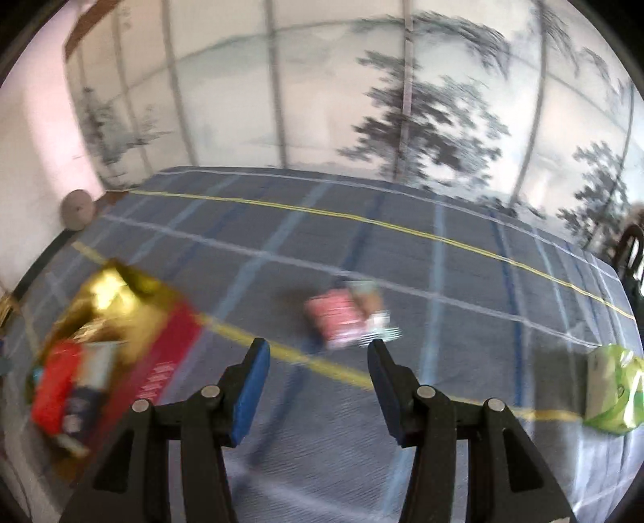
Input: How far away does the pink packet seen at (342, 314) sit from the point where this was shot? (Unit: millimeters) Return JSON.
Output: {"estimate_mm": 207}
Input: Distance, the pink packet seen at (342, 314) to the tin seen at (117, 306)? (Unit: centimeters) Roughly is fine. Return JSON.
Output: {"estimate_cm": 29}
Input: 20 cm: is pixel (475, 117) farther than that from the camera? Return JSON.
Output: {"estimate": true}
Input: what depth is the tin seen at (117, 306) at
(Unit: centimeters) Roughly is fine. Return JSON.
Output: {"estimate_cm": 25}
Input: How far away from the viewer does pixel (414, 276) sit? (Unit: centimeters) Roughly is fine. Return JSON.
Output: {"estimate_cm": 26}
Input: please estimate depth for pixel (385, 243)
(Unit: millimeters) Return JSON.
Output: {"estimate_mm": 304}
